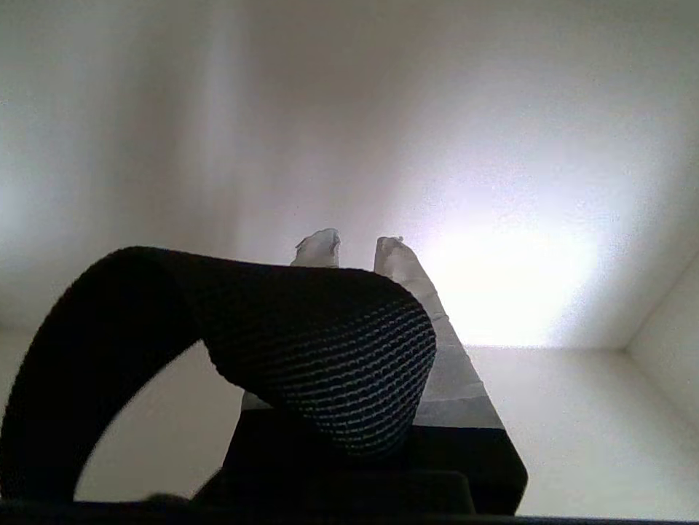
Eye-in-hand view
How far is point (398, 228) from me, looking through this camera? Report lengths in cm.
About 51.9 centimetres.
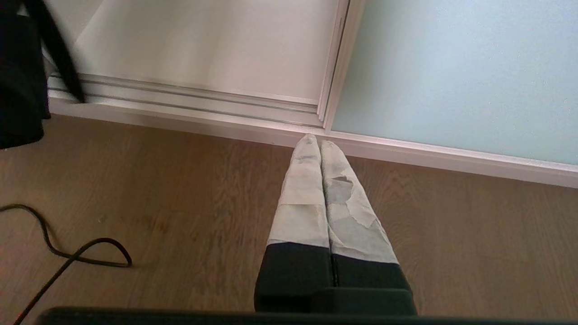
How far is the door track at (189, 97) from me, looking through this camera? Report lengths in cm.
About 72.6 centimetres.
